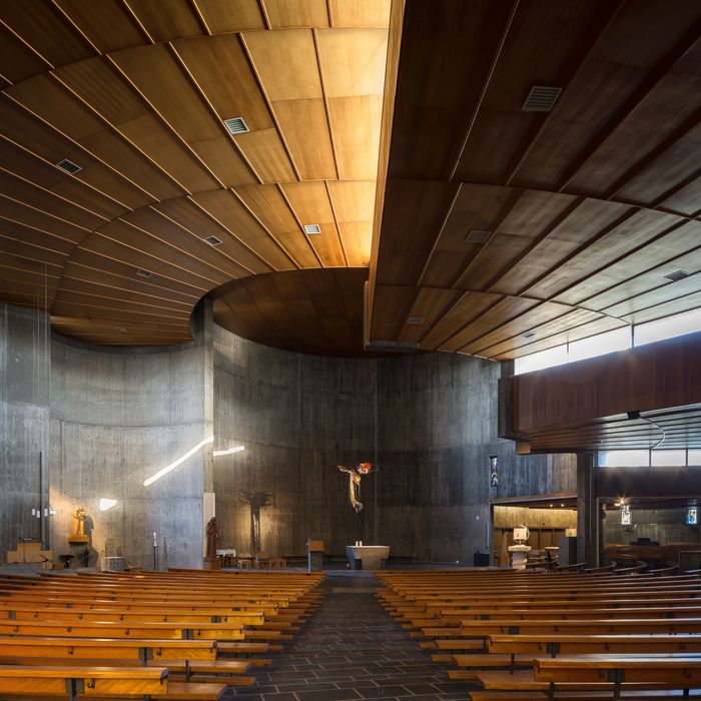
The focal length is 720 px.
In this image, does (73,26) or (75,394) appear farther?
(75,394)

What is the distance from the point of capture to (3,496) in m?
16.5

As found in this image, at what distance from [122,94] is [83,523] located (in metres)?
14.9

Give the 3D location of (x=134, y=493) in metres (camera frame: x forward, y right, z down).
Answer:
(21.55, -6.43, 4.25)

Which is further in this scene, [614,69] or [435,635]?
[435,635]

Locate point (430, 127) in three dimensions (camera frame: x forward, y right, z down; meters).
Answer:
(6.87, 0.76, -2.12)

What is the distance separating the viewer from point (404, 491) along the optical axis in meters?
27.3

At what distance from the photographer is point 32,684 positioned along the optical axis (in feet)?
13.7

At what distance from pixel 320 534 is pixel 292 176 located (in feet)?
59.8

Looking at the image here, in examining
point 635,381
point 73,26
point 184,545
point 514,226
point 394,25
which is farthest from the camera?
point 184,545

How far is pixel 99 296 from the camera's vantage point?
56.4ft

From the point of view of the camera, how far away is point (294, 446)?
26.7 metres

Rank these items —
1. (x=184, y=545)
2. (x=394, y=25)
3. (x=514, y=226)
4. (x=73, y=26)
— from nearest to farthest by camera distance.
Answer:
(x=394, y=25), (x=73, y=26), (x=514, y=226), (x=184, y=545)

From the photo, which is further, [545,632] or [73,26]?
[73,26]

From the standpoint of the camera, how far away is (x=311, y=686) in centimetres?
616

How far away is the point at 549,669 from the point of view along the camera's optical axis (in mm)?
4078

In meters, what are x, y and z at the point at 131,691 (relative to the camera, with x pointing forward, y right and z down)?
(4.01, -1.21, 1.89)

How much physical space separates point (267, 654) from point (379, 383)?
20.9 meters

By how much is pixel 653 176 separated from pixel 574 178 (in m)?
0.84

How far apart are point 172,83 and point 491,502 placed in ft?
61.7

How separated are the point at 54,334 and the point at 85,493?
4647 mm

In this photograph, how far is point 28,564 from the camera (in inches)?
613

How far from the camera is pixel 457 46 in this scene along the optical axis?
565 centimetres
